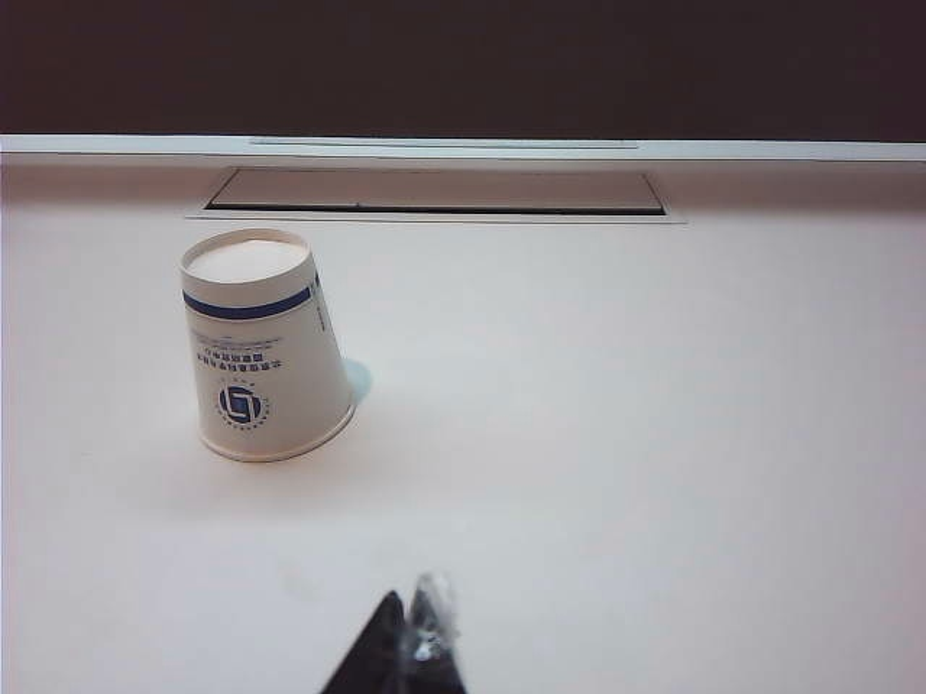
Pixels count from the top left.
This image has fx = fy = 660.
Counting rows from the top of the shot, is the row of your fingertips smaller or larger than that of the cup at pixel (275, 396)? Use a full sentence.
The row number is larger for the fingertips.

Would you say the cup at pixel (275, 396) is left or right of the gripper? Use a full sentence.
For alignment with the cup at pixel (275, 396), the direction of travel is left.

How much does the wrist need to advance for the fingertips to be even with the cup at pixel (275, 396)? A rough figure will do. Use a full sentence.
For the fingertips to be even with the cup at pixel (275, 396), the arm must advance 7 in.

